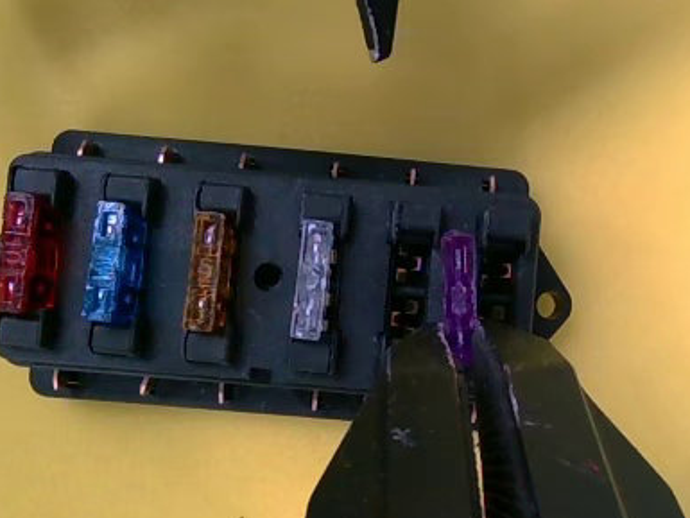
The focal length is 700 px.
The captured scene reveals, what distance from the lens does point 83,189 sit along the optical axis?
0.129 meters

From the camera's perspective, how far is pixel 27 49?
15.5 cm

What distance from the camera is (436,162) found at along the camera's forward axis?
0.485 feet

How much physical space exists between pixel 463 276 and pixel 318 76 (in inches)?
2.58

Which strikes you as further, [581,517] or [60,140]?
[60,140]

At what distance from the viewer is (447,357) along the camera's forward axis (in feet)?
0.266

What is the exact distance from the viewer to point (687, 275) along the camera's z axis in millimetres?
144

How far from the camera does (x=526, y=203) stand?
0.126 meters

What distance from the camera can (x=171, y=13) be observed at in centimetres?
15.4

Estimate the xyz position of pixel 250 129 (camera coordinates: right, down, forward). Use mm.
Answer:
(-20, -27, 150)

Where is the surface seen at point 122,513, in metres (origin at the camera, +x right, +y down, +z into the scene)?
(-0.045, 0.052, 0.146)

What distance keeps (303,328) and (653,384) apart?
0.250 feet

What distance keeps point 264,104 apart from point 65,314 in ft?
0.190

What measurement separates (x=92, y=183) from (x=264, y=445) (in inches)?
2.40

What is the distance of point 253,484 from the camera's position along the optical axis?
5.67 inches

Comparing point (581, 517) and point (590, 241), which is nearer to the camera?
point (581, 517)

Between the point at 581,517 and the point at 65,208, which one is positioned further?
the point at 65,208

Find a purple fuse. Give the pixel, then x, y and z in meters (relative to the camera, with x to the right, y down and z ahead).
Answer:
(456,316), at (0.016, 0.008, 0.100)
